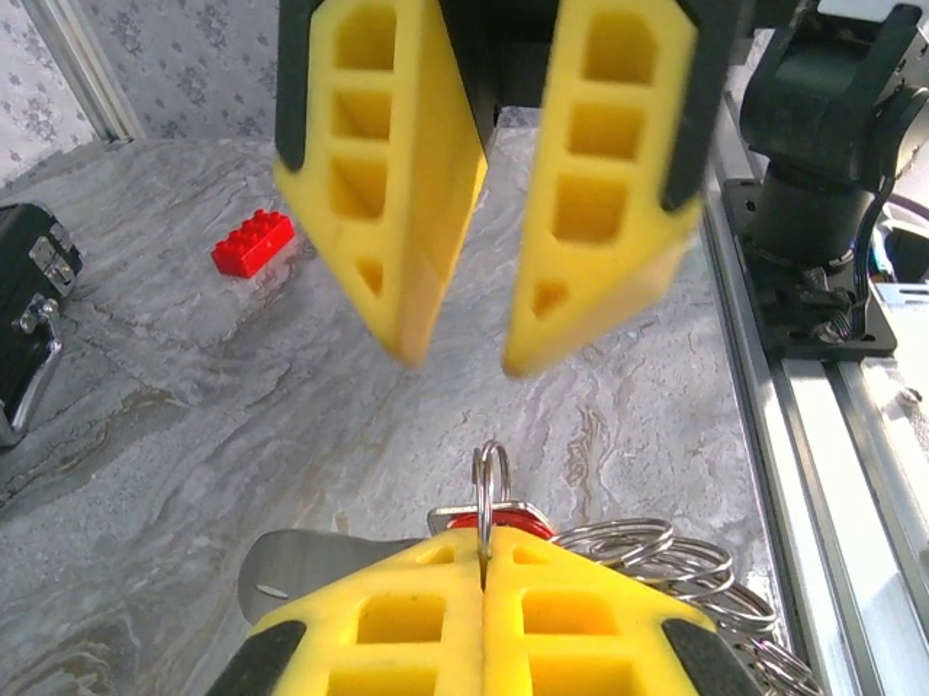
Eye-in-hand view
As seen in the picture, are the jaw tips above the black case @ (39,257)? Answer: No.
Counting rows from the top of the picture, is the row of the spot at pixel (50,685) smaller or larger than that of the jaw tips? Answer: The row number is larger for the spot at pixel (50,685).
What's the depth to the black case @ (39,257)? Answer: 40.3cm, roughly.
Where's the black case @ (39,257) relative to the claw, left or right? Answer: Left, judging by the image.
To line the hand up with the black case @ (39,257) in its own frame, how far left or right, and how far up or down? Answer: The gripper should go 31.4cm to the left and 4.3cm down.
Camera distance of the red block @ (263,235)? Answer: 45.3cm.
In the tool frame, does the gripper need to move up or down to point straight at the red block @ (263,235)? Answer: In the end effector's frame, the vertical direction toward the red block @ (263,235) is down.
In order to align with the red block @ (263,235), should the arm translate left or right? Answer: For the red block @ (263,235), it's left.
